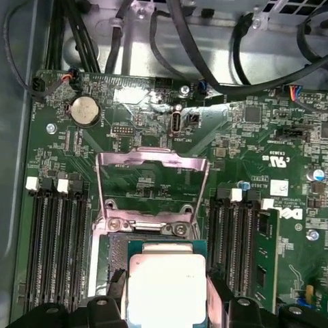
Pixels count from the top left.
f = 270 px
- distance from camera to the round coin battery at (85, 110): 19.0 centimeters
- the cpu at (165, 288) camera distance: 14.7 centimeters
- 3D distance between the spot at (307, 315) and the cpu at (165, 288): 7.0 centimeters
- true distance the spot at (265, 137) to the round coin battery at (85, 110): 13.3 centimeters
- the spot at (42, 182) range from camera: 17.7 centimeters
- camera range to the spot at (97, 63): 21.1 centimeters
